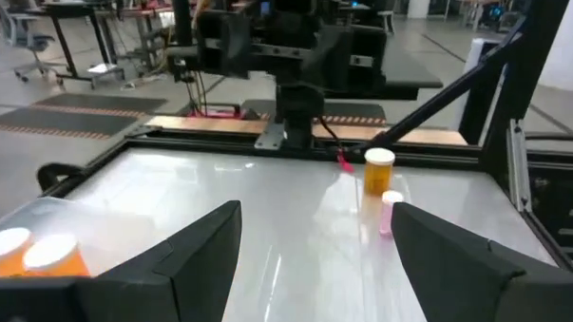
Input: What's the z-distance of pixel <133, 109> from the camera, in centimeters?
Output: 310.9 cm
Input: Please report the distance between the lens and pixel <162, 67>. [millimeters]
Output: 4209 mm
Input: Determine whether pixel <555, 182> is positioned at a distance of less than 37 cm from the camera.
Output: nope
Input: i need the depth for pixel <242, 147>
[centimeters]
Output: 63.0 cm
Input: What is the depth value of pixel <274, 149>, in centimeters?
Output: 61.3 cm
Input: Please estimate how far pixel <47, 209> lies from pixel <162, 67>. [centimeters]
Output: 424.9 cm
